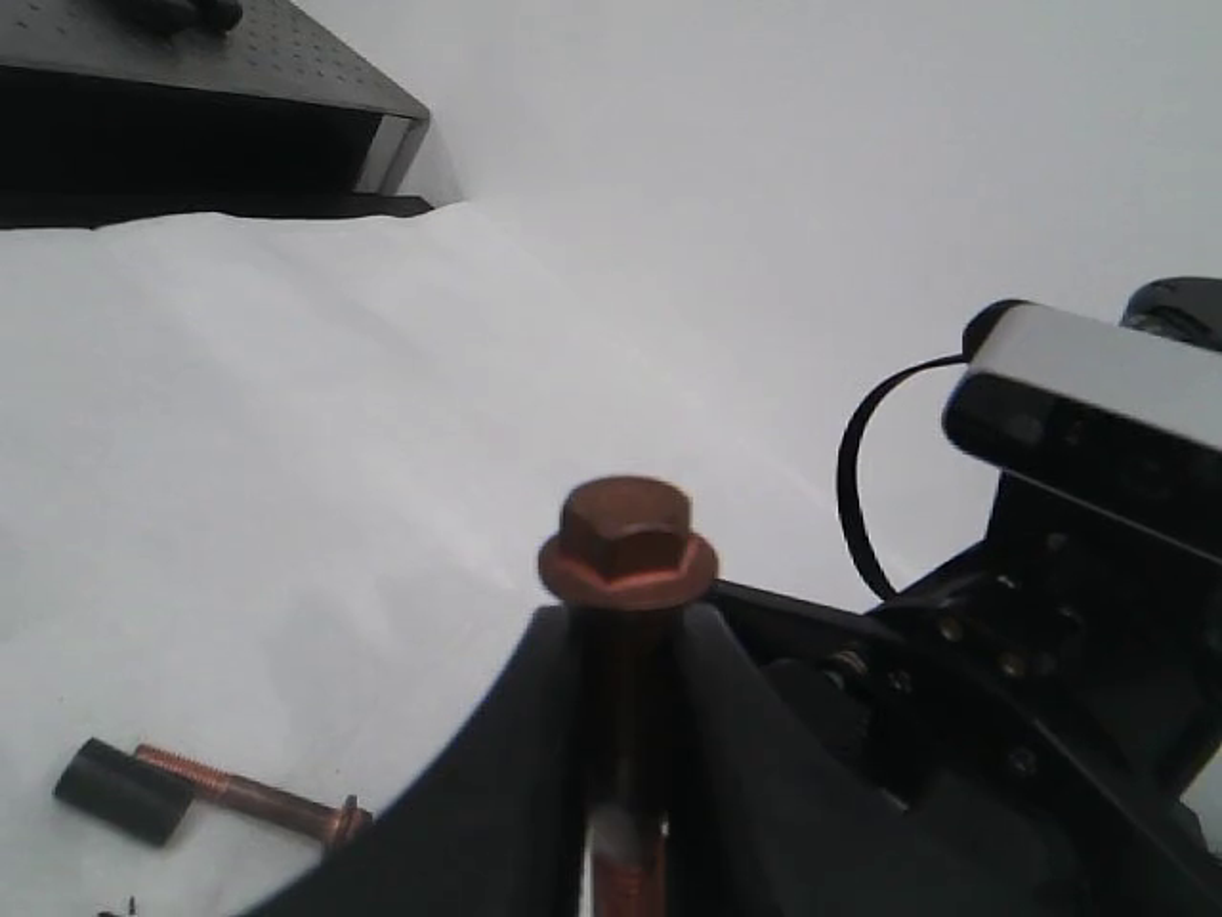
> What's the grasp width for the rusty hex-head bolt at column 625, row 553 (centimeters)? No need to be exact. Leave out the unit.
2
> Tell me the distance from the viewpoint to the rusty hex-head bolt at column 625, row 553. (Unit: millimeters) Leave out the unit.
97
